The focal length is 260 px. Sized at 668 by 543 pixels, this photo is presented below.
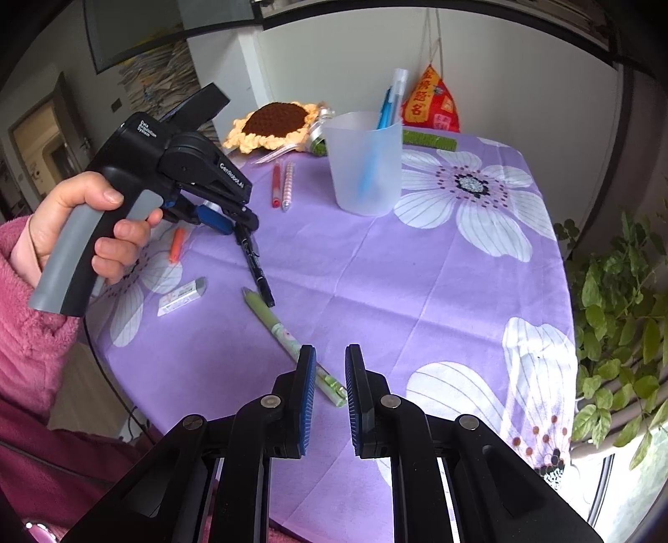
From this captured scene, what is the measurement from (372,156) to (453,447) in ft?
0.704

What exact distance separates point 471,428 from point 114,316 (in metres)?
0.346

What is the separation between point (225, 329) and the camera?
0.195 metres

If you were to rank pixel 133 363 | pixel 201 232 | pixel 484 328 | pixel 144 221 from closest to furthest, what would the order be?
1. pixel 144 221
2. pixel 484 328
3. pixel 133 363
4. pixel 201 232

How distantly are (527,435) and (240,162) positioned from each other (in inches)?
21.43

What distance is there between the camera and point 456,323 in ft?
0.550

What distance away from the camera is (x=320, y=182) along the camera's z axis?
318 mm

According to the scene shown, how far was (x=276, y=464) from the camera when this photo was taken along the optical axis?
0.127 m

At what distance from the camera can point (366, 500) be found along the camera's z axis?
0.107 m

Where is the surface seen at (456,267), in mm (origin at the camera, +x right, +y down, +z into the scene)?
(106, -16, 200)

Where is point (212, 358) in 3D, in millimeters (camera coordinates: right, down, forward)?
(-93, 57, 180)

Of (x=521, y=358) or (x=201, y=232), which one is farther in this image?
(x=201, y=232)

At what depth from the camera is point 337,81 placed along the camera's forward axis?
0.555 metres

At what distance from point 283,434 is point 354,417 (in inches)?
0.94

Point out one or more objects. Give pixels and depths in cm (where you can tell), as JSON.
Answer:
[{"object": "potted plant", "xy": [622, 317]}, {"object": "green pen", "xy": [292, 338], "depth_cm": 18.0}]

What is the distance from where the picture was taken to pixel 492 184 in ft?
0.900

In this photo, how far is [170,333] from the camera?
200 millimetres

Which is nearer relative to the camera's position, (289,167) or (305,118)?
(289,167)
